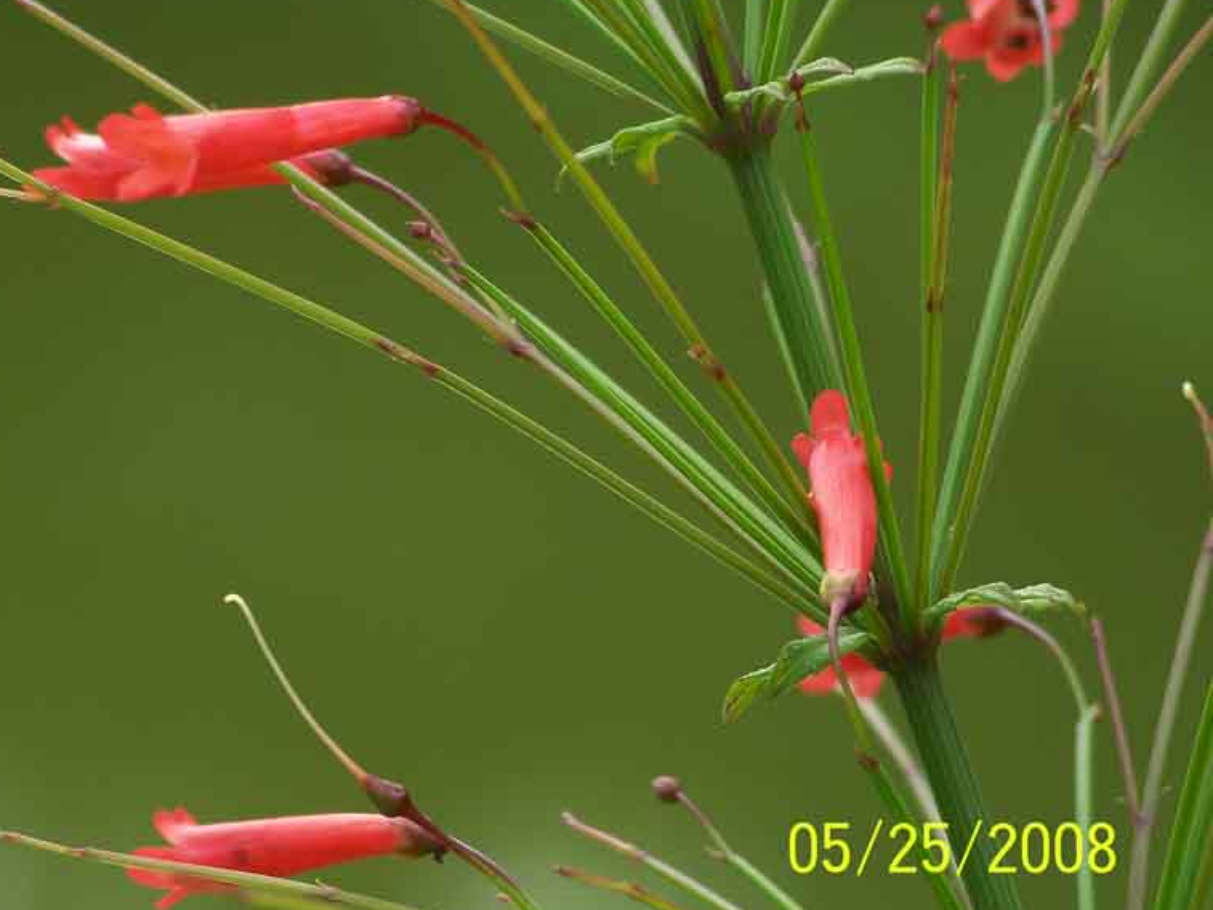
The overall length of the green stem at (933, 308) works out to 1.5 inches.
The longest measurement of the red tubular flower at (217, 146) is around 1.2 inches.
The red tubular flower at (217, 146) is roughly 0.2 inches across.
